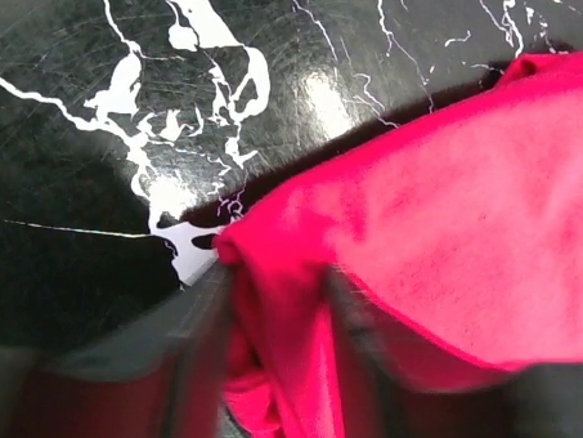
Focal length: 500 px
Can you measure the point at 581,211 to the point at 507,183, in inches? Around 1.6 inches.
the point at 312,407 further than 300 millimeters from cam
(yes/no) no
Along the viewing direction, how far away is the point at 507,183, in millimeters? Looks like 175 millimeters.
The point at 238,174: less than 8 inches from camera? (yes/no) yes
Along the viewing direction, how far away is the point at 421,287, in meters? Roughly 0.168 meters.
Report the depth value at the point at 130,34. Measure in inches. 5.3 inches, roughly.
